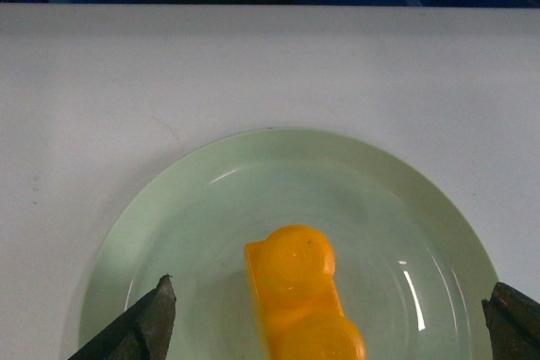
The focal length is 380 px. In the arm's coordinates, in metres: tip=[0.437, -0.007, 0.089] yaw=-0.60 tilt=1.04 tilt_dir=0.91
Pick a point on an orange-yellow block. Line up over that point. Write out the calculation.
Orange-yellow block: pixel (305, 317)
Spot straight below the gripper: (316, 325)
Offset right in the image ≈ -0.003 m
Offset up in the image ≈ 0.004 m
Image right, in the arm's axes = (cos(yaw), sin(yaw)) = (cos(-0.60), sin(-0.60)) = (0.825, -0.565)
Image up, in the arm's axes = (-sin(yaw), cos(yaw)) = (0.565, 0.825)
Move = offset right · image right + offset up · image up = -0.003 · (0.825, -0.565) + 0.004 · (0.565, 0.825) = (0.000, 0.005) m
Target = tip + move = (0.437, -0.007) + (0.000, 0.005) = (0.437, -0.002) m
Length of the move = √(0.000² + 0.005²) = 0.005 m
Already lined up (within 0.02 m)? 0.005 < 0.02, so yes
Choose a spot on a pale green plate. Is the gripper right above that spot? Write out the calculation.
Pale green plate: pixel (173, 217)
Spot straight below the gripper: (316, 325)
Offset right in the image ≈ -0.060 m
Offset up in the image ≈ 0.061 m
Image right, in the arm's axes = (cos(yaw), sin(yaw)) = (cos(-0.60), sin(-0.60)) = (0.825, -0.565)
Image up, in the arm's axes = (-sin(yaw), cos(yaw)) = (0.565, 0.825)
Move = offset right · image right + offset up · image up = -0.060 · (0.825, -0.565) + 0.061 · (0.565, 0.825) = (-0.015, 0.084) m
Target = tip + move = (0.437, -0.007) + (-0.015, 0.084) = (0.422, 0.077) m
Length of the move = √((-0.015)² + 0.084²) = 0.085 m
Lined up (within 0.02 m)? 0.085 ≥ 0.02, so no
